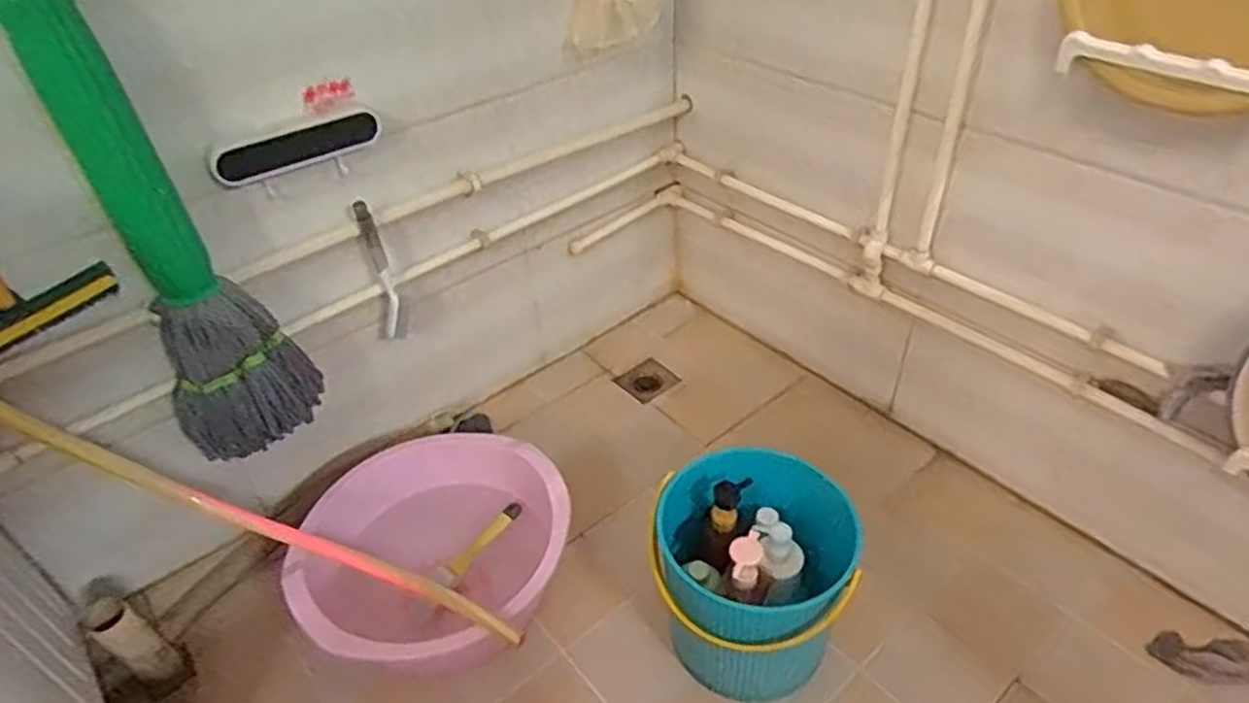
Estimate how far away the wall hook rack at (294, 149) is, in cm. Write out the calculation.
Edges: (210, 173), (381, 123)
Real size ~ 23.9 cm
Apparent size = sqrt((381 - 210)**2 + (173 - 123)**2) = 178 px
Focal length ~ 730 px
Depth = focal length * real size / apparent size = 730 * 23.9 / 178 = 98.0 cm
